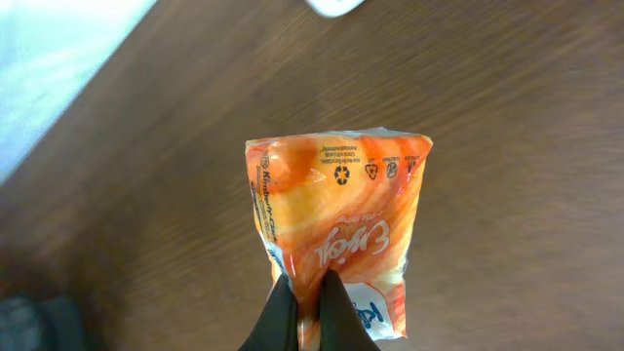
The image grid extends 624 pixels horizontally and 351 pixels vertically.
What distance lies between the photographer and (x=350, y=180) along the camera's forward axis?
9.0 centimetres

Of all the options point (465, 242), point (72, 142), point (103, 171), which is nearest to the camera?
point (465, 242)

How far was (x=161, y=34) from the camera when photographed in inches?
12.24

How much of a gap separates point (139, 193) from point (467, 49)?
0.324m

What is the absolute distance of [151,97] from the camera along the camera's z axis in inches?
12.59

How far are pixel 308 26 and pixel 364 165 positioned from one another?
0.571ft

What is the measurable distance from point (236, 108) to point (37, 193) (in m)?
0.394

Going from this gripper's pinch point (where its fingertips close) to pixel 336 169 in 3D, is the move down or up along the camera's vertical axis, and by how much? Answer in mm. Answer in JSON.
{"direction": "up", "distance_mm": 36}

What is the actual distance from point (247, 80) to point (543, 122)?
0.669 feet

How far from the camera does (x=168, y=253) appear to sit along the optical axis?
310 mm

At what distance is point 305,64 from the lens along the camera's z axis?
0.757 ft

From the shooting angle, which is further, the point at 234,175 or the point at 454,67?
the point at 234,175

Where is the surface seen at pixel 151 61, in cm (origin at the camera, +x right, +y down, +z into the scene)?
(-16.4, -11.6, 31.9)

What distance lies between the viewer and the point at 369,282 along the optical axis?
10.8cm

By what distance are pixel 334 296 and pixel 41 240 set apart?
21.58 inches

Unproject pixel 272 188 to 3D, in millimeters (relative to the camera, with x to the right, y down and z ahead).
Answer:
(-10, 3, 82)

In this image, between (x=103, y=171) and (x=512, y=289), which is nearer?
(x=512, y=289)

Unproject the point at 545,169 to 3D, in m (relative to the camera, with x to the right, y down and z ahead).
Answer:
(0.120, -0.004, 0.161)

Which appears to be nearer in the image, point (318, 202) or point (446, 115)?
point (318, 202)

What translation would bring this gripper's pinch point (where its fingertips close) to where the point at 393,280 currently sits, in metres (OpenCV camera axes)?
(0.030, 0.004, 0.018)

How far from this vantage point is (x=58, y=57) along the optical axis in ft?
1.101

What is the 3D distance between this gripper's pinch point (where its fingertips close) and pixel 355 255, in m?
0.018

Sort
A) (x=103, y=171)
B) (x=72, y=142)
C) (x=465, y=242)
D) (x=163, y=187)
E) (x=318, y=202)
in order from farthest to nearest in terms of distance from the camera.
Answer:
(x=72, y=142) → (x=103, y=171) → (x=163, y=187) → (x=465, y=242) → (x=318, y=202)

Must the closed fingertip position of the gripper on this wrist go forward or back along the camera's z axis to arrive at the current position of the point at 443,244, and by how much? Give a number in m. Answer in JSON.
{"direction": "forward", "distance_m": 0.091}

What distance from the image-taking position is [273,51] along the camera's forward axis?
24.5 centimetres

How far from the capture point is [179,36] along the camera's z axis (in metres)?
0.297

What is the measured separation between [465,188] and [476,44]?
0.081m
